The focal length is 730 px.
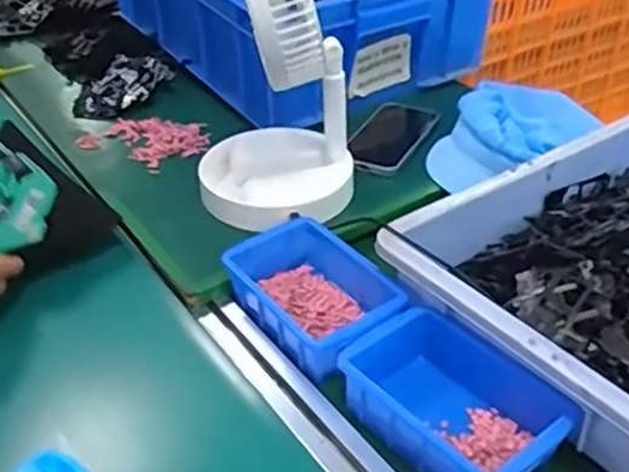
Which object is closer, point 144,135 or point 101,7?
point 144,135

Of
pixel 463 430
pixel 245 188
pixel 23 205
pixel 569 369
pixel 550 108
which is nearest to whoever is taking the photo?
pixel 569 369

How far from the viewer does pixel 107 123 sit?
876 millimetres

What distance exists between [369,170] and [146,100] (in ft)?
1.02

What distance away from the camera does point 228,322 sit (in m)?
0.63

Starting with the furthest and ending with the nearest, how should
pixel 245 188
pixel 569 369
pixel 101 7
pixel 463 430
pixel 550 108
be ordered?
pixel 101 7 > pixel 550 108 > pixel 245 188 > pixel 463 430 > pixel 569 369

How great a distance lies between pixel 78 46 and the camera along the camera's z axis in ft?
3.24

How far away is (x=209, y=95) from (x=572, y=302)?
0.56m

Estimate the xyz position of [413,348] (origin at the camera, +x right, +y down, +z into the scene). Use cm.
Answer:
(7.6, 8.7, 57.2)

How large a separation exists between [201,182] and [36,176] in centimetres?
16.6

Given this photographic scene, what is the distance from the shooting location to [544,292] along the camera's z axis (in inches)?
22.30

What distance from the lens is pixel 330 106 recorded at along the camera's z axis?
2.348 feet

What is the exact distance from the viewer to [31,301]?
0.64m

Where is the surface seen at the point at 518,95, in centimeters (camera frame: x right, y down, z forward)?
(23.0, -16.0, 84.4)

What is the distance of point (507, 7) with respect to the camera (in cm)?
118.4

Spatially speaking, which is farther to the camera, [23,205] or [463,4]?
[463,4]

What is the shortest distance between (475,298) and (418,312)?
54mm

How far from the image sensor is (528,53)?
4.271 ft

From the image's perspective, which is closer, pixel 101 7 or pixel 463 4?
pixel 463 4

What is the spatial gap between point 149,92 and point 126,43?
10.8 centimetres

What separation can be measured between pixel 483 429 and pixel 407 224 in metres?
0.17

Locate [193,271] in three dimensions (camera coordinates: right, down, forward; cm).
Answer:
(-10.9, 3.2, 65.1)

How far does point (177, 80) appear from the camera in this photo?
936 millimetres
